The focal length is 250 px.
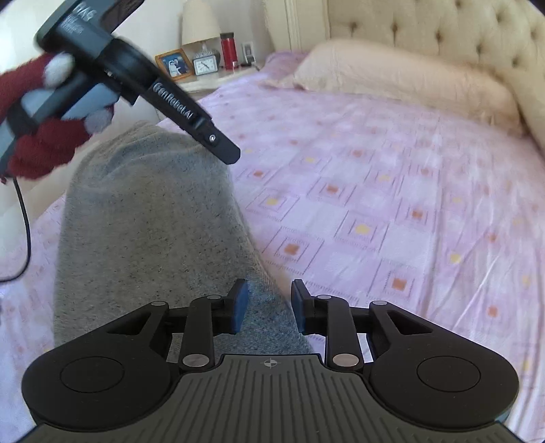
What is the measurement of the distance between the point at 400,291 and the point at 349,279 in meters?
0.039

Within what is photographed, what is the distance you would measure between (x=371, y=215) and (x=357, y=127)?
8.22 inches

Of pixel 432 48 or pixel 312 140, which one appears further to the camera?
pixel 432 48

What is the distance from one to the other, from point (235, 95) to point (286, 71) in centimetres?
31.7

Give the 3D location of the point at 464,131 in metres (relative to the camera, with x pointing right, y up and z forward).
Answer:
(0.370, 0.187, 0.346)

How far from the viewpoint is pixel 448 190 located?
234 mm

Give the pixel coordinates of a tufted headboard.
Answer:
[426, 37]

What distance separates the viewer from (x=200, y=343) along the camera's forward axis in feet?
0.210

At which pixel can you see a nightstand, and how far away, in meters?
(211,77), 0.915 meters

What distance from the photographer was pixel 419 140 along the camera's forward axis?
321 millimetres

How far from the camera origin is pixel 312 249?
19.6 cm

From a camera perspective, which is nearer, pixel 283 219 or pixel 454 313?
pixel 454 313

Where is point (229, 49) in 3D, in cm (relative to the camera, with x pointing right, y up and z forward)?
(-17.2, 78.9, 89.8)

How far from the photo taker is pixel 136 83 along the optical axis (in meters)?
0.126

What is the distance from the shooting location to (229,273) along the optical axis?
161mm

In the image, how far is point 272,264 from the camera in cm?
19.0

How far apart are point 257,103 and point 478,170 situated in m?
0.441

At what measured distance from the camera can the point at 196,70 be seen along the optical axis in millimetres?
1000

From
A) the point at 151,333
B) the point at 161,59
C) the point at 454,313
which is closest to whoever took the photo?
the point at 151,333

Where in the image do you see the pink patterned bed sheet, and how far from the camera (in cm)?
(375, 204), 22.7 cm
